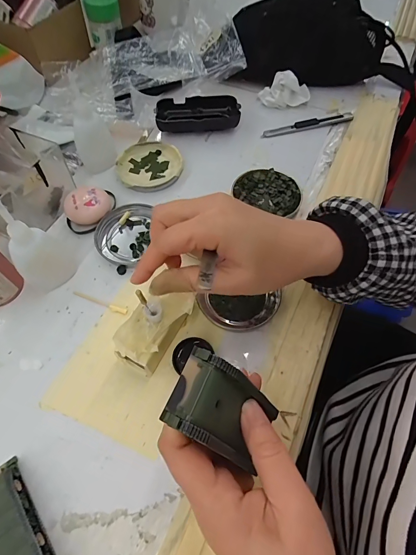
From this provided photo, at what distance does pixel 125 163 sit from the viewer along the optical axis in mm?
406

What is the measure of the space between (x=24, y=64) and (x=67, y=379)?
0.419 meters

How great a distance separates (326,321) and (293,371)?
6.0 centimetres

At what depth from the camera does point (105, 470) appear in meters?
0.247

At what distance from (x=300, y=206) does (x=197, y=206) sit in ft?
0.597

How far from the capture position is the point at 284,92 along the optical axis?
0.450 m

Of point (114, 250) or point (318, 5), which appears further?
point (318, 5)

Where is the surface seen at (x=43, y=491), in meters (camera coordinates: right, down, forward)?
(-0.120, 0.156, 0.240)

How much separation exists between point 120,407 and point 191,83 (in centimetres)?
43.8

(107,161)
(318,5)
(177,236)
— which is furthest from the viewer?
(318,5)

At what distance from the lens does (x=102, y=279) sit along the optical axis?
32.7 cm

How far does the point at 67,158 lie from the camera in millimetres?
406

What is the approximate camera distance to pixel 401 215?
1.028 ft

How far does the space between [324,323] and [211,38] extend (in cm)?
44.0

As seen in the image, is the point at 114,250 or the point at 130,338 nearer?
the point at 130,338

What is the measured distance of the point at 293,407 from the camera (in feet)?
0.878

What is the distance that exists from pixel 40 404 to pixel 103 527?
0.338 feet

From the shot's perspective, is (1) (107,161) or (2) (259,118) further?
(2) (259,118)

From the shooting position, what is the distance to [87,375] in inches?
10.99

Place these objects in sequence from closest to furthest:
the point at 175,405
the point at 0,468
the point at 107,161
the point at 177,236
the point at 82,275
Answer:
the point at 175,405
the point at 177,236
the point at 0,468
the point at 82,275
the point at 107,161

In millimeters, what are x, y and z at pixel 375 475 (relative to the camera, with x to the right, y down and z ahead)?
(120, 142, 239)

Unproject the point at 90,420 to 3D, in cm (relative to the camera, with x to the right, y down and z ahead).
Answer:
(-9.4, 11.5, 26.2)

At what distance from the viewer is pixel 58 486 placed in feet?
0.794
